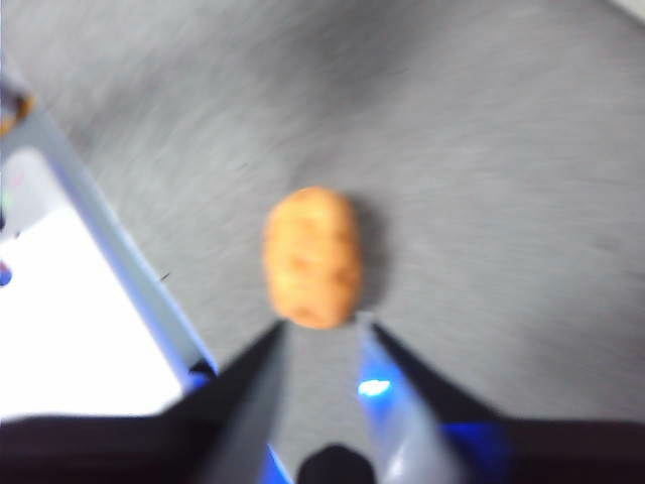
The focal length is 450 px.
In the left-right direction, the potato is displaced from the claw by 1.1 cm to the left.
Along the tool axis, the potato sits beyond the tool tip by 14.8 cm.
